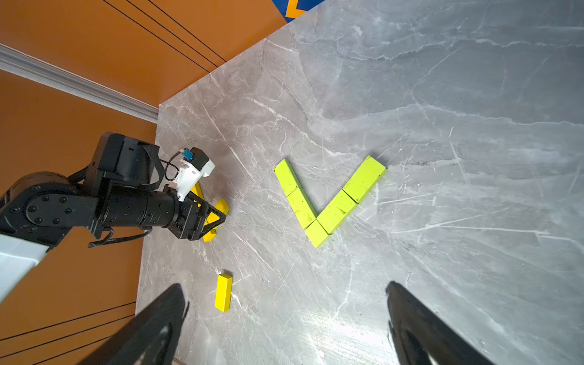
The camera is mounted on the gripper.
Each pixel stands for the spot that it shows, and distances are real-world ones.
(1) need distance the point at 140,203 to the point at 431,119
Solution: approximately 435 mm
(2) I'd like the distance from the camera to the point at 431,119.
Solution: approximately 272 mm
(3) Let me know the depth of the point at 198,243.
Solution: approximately 518 mm
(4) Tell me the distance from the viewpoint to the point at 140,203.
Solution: approximately 318 mm
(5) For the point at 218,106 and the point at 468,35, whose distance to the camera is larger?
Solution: the point at 218,106
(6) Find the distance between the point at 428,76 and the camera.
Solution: approximately 283 mm
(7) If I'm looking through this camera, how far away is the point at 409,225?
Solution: approximately 268 mm
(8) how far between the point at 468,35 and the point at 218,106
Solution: approximately 512 mm
